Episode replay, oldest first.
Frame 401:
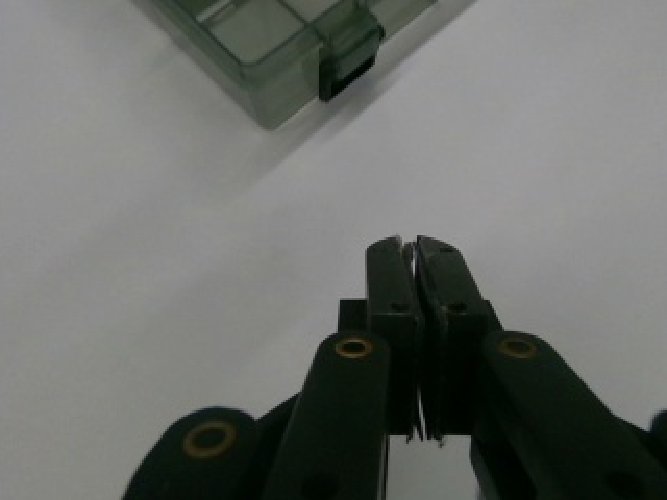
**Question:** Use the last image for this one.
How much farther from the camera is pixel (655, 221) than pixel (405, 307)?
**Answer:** About 8.3 cm

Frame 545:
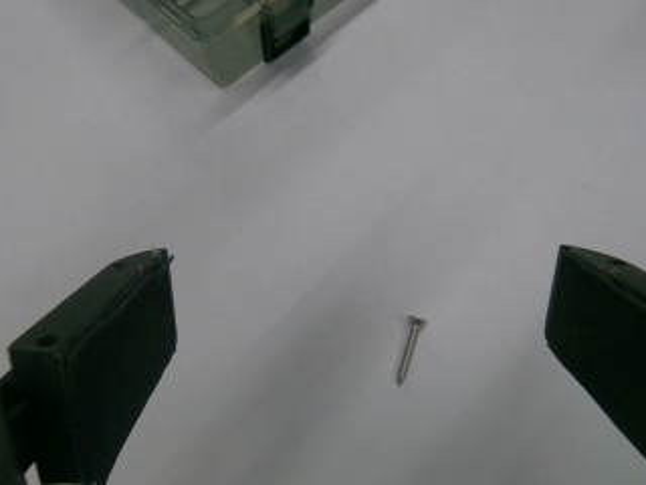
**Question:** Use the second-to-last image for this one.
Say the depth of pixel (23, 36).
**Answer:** About 19.4 cm

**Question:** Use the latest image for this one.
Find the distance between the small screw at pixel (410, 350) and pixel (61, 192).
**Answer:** About 16.1 cm

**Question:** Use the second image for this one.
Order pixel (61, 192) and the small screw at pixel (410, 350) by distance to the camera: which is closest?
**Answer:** The small screw at pixel (410, 350)

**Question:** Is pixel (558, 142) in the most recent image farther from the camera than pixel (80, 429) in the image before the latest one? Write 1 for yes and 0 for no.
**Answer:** 1

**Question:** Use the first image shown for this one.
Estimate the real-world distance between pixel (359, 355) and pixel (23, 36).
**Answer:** About 20.9 cm

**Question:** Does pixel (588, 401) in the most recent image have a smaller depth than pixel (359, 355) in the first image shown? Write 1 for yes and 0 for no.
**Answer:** 0

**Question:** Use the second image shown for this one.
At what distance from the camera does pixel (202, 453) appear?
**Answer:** About 14.9 cm

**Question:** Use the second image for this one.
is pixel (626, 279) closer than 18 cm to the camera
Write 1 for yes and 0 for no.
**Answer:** 1

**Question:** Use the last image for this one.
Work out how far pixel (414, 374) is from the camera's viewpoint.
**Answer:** About 15.7 cm

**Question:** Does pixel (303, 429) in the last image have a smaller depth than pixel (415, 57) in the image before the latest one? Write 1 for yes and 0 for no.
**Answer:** 1

